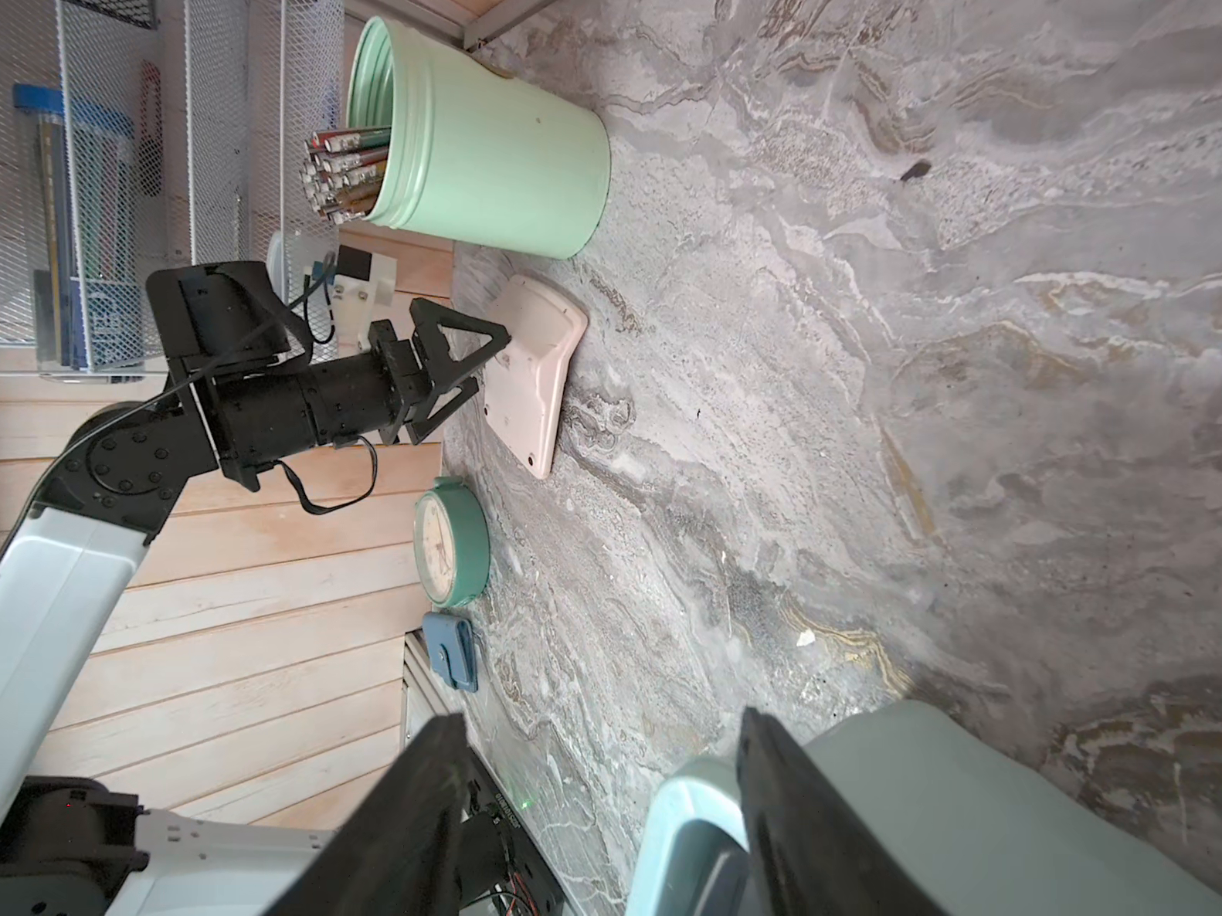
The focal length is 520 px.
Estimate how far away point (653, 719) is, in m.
0.379
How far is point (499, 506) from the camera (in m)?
0.543
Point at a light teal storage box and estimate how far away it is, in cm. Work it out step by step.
Pixel: (499, 154)
Opposite edges: (346, 114), (610, 169)
Apparent size = sqrt((610 - 346)^2 + (169 - 114)^2) = 270 px
Physical size: about 18.1 cm
Depth = focal length * physical size / apparent size = 520 * 18.1 / 270 = 34.9 cm
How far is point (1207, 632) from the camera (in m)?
0.172
